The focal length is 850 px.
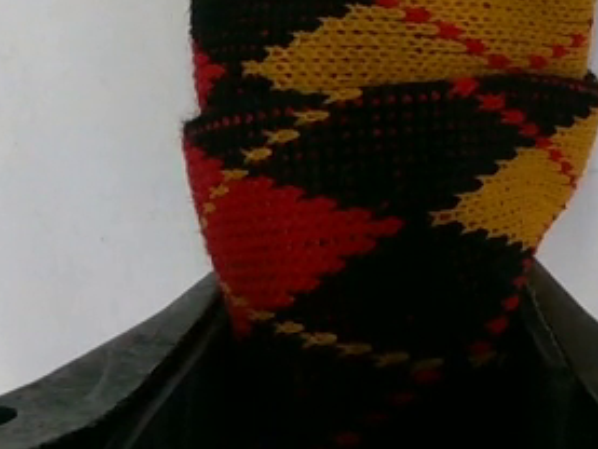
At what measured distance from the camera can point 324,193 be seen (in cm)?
10.0

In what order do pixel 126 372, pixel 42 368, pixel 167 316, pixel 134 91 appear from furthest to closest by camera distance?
pixel 42 368 → pixel 134 91 → pixel 167 316 → pixel 126 372

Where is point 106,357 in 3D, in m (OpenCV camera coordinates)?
(-0.021, 0.015, 0.101)

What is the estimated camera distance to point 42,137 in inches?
7.24

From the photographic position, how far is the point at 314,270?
0.103 m

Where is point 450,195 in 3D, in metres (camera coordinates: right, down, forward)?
(0.018, -0.003, 0.099)

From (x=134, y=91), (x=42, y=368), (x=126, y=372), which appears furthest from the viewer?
(x=42, y=368)

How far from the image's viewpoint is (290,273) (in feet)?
0.342

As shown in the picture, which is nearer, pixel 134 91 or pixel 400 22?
pixel 400 22

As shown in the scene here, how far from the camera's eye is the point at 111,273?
0.640ft

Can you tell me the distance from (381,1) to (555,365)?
0.150 feet

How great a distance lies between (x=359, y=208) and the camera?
99 mm

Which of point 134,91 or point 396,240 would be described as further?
point 134,91

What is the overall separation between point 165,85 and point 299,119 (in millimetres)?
87

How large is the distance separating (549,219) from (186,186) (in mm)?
97

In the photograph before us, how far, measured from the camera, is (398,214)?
0.099 m

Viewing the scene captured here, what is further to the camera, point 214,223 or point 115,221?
point 115,221

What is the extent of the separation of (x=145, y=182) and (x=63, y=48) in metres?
0.032

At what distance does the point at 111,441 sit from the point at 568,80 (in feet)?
0.222

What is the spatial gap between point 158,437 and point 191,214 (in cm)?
10.3

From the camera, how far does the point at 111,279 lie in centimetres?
19.6

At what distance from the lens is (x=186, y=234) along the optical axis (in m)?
0.192

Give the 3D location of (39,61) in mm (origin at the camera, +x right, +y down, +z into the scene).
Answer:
(-52, -33, 178)
